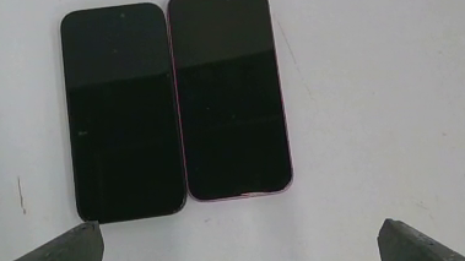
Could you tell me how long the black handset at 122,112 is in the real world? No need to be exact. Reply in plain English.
Looks like 152 millimeters.

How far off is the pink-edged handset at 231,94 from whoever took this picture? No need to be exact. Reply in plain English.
336 millimeters.

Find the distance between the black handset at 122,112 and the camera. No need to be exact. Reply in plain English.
The black handset at 122,112 sits about 329 millimeters away.

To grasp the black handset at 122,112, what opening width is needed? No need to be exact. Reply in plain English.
72 millimeters

